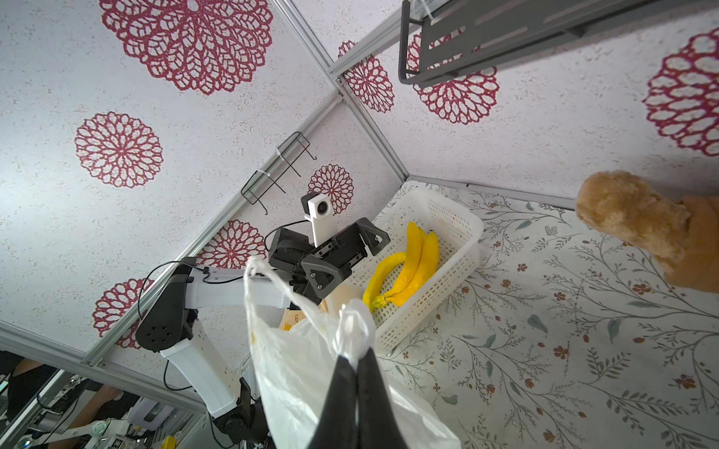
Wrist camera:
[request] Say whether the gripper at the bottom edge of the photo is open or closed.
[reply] Closed, pinching something
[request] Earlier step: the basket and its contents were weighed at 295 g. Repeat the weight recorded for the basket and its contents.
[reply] The recorded weight was 295 g.
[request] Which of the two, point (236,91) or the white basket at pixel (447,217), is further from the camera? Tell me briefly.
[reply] Point (236,91) is further.
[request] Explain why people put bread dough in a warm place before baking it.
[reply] Warmth helps the yeast work so the dough rises.
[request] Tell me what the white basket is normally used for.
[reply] It is normally used for storing or carrying items.
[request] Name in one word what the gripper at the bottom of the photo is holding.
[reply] Bag
